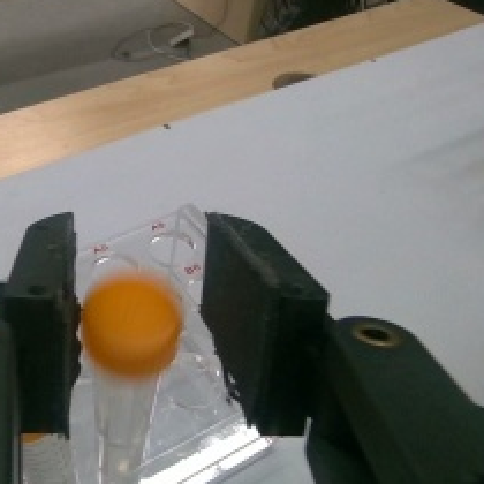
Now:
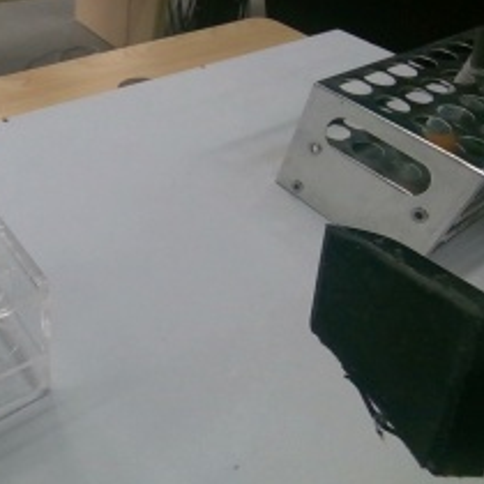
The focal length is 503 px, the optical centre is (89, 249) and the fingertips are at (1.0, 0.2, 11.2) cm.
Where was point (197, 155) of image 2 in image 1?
[387, 168]
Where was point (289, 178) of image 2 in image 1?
out of view
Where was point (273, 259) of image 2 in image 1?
out of view
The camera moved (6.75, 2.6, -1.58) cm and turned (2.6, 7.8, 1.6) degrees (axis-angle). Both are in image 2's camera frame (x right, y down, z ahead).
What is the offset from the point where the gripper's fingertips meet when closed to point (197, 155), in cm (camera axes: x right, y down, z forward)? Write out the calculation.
Same point in image 1: (387, 168)
Lens distortion: small
Without the rotation = (387, 168) rotated by (-2.6, -7.8, -1.6) degrees = (298, 189)
Parallax in x = 298 - 197 = 101 px
Pixels from centre = 298 - 89 = 209 px
Depth = (focal length * move right - pixels from centre * move ahead) / parallax = (503 * 6.75 - 209 * (-1.58)) / 101 = (3395.25 - (-330.22)) / 101 = 3725.47 / 101 = 36.9 cm
Right of the camera = (x - centre x) * depth / focal length = (197 - 89) * 36.9 / 503 = 7.9 cm
Down from the camera = (y - centre y) * depth / focal length = (155 - 249) * 36.9 / 503 = -6.9 cm
From the fingertips = (right, down, depth) - fingertips = (7.9, -6.9, 36.9) - (1.0, 0.2, 11.2) = (6.9, -7.1, 25.7) cm
Is that point where the fingertips would close? no
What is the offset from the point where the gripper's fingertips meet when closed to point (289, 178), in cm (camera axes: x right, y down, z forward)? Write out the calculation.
Same point in image 1: out of view, so can't triangulate
Estimated depth: about 32.9 cm
Right of the camera = (x - centre x) * depth / focal length = (289 - 89) * 32.9 / 503 = 13.1 cm
Down from the camera = (y - centre y) * depth / focal length = (178 - 249) * 32.9 / 503 = -4.6 cm
From the fingertips = (right, down, depth) - fingertips = (13.1, -4.6, 32.9) - (1.0, 0.2, 11.2) = (12.1, -4.8, 21.7) cm
Is that point where the fingertips would close? no
